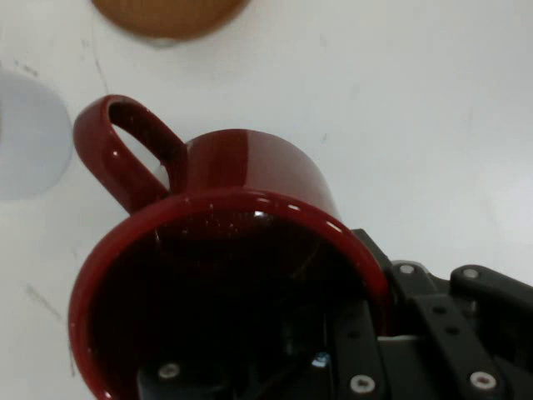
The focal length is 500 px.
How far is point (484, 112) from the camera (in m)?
0.34
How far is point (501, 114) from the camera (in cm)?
33.5
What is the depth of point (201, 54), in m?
0.37
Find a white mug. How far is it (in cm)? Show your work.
Position in the image: (29, 142)
Endpoints: (36, 81), (36, 194)
Size in pixels = 194 - 81 = 113 px
Physical size: about 8.6 cm
Depth = focal length * physical size / size in pixels = 500 * 8.6 / 113 = 38.1 cm
